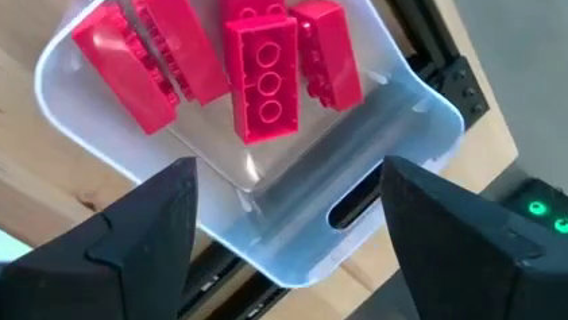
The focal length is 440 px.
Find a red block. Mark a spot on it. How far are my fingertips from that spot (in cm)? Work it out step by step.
Where the fingertips would meet: at (296, 175), depth ≈ 10.9 cm
Red block: at (104, 37), depth ≈ 20.1 cm
Forward = object depth − fingertip depth = 20.1 − 10.9 = 9.2 cm
Right of the fingertips ≈ -7.9 cm
Down from the fingertips ≈ -4.8 cm
Straight-line distance = √(forward² + right² + down²) = √(9.2² + (-7.9)² + (-4.8)²) = 13.0 cm
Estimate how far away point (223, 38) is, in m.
0.24
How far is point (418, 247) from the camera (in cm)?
8.7
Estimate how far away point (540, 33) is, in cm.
172.3
